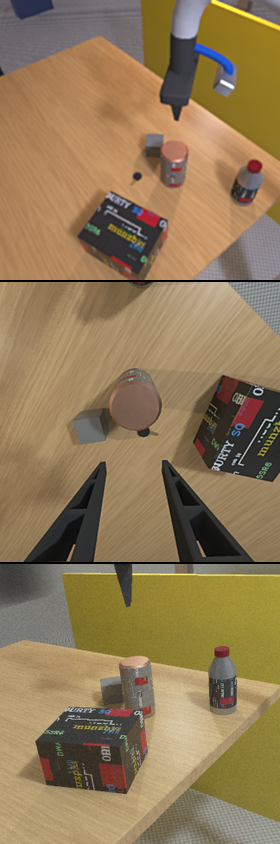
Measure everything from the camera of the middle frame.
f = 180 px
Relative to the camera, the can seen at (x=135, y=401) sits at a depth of 21 cm.
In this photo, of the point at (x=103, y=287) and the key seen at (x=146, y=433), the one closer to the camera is the point at (x=103, y=287).
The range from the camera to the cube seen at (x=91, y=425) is 31 cm.
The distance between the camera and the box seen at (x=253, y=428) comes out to 27 cm.
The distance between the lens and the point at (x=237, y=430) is 27 cm.
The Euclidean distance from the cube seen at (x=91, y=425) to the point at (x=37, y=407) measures 13 cm.
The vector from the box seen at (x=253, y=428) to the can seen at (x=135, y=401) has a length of 19 cm.
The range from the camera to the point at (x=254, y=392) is 25 cm.
